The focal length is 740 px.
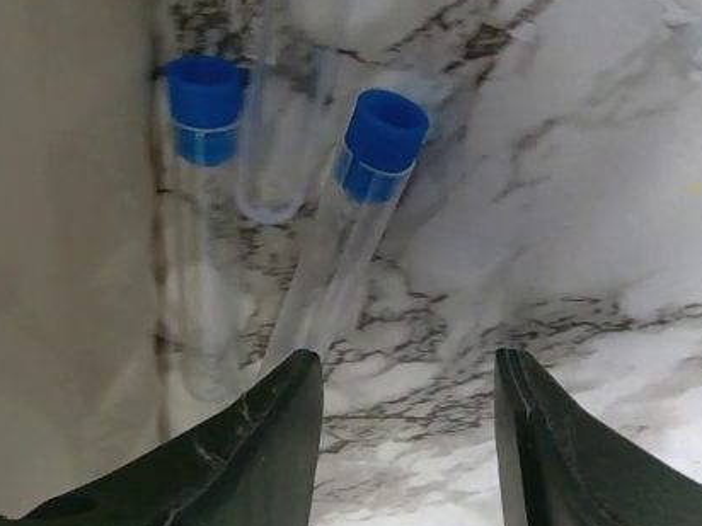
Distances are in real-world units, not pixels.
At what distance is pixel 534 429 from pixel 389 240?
59 millimetres

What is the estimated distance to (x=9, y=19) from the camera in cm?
11.5

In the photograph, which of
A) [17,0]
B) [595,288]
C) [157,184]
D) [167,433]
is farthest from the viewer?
[167,433]

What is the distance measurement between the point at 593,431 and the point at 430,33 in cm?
6.8

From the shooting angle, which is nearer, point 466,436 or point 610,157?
point 610,157

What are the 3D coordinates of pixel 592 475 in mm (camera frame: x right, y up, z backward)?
(27, -24, -80)

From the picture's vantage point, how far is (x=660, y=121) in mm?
115

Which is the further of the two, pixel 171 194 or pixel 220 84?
pixel 171 194

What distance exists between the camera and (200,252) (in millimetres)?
167

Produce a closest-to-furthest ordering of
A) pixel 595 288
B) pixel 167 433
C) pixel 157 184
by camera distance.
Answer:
pixel 595 288
pixel 157 184
pixel 167 433

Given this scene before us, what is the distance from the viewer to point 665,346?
0.454 ft

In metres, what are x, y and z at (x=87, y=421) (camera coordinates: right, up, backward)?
(-0.060, -0.037, -0.178)

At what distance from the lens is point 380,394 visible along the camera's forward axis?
17.4cm

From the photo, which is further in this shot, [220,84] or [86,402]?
[86,402]

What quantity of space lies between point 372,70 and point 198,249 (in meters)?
0.061

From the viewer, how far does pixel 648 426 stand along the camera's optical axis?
0.498ft

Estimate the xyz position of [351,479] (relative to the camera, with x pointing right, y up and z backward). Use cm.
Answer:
(0.1, -5.8, -19.7)

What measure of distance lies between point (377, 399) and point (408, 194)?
5.7 centimetres

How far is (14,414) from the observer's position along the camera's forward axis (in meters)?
0.150

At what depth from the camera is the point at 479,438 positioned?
0.171 metres

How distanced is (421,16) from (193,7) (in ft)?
0.135

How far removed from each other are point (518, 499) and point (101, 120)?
9.8 cm

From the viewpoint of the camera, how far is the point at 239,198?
154 millimetres
